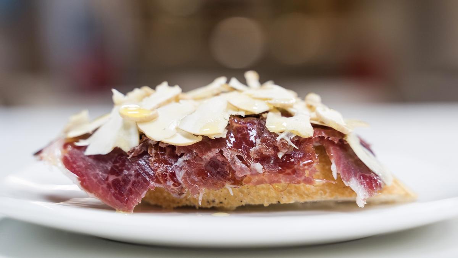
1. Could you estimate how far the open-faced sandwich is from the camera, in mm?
179 millimeters
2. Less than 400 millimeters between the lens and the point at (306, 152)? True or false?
True
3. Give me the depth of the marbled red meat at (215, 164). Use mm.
181 millimeters
